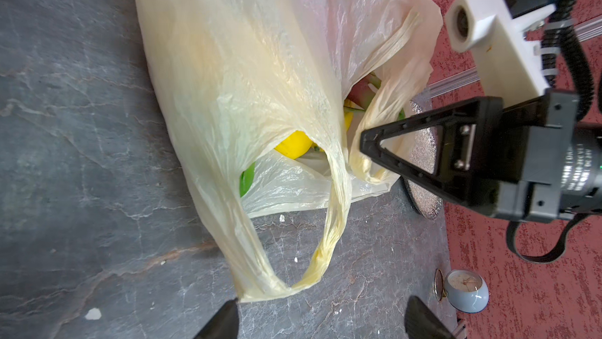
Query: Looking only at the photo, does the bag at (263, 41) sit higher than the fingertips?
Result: yes
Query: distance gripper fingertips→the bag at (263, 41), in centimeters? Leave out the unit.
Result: 14.0
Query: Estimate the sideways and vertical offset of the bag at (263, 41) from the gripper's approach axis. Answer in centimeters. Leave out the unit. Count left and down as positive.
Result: [3.6, -9.1]
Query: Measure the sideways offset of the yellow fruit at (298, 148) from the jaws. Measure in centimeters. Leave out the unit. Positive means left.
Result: 2.2
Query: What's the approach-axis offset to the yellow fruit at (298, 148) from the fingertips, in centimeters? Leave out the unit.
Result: 14.3
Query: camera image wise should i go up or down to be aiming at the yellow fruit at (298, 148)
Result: up
